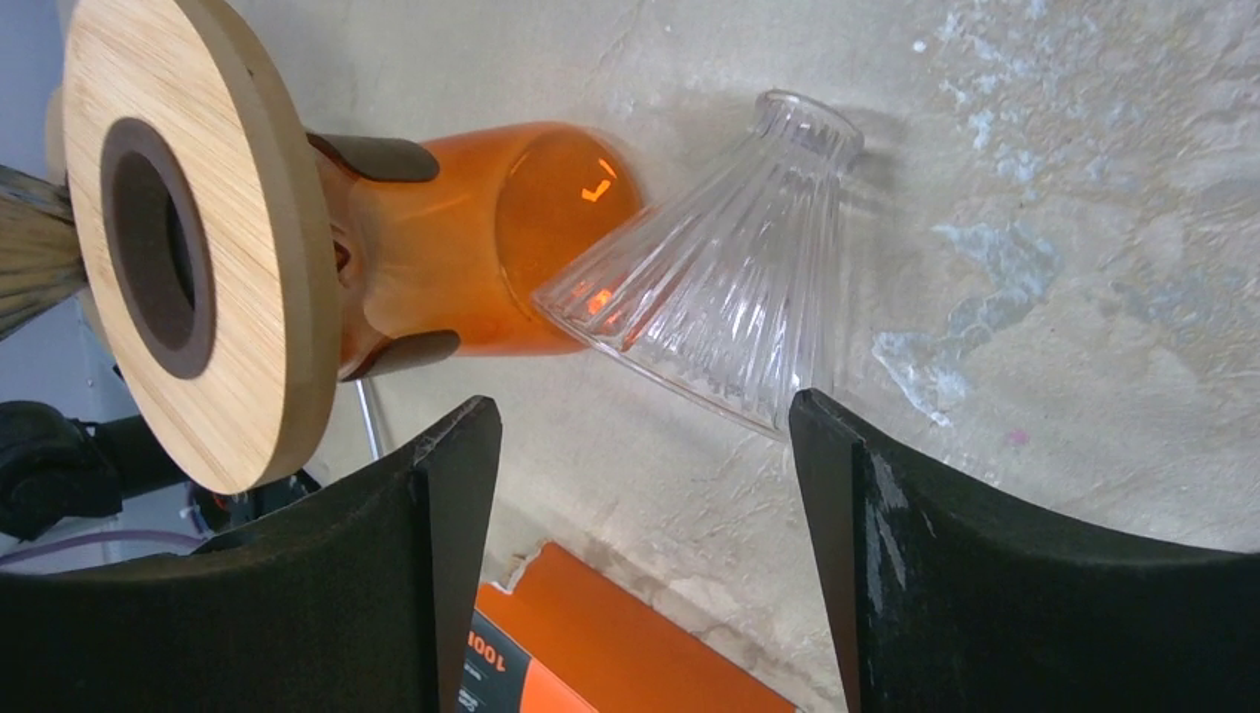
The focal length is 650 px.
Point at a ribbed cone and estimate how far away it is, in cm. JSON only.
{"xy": [697, 296], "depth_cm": 22.5}
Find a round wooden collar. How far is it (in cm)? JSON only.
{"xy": [195, 181], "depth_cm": 13.2}
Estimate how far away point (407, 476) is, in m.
0.112
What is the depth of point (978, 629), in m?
0.079
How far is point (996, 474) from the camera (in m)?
0.186
